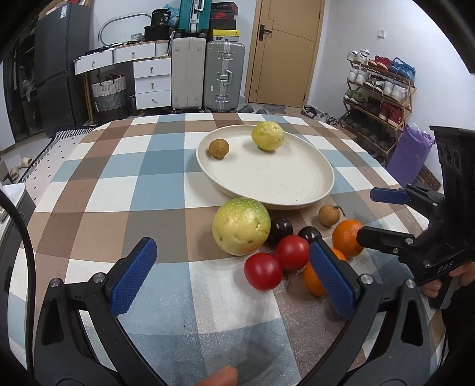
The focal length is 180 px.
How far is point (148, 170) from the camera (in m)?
0.244
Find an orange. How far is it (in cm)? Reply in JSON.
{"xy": [343, 237], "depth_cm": 16.1}
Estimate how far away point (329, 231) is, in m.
0.199
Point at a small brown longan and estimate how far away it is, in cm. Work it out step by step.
Location: (218, 149)
Edges: (211, 155), (226, 141)
Size in pixels = √((226 - 211)² + (155 - 141)²) = 21 px
Real size ≈ 3.0 cm
Distance from the camera = focal length × real size / size in pixels = 180 × 3.0 / 21 = 25.7 cm
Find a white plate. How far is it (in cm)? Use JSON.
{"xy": [291, 177], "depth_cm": 26.9}
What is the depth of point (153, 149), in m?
0.288
